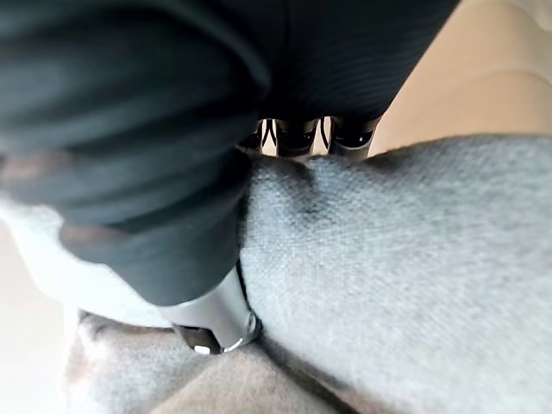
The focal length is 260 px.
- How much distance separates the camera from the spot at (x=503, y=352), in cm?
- ~5.8cm
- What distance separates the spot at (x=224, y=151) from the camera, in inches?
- ~2.2in
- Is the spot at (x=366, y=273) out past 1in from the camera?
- yes
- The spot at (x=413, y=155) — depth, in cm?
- ~7.1cm
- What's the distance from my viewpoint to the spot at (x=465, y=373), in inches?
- ~2.5in
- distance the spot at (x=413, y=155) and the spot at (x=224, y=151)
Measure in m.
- ~0.051m
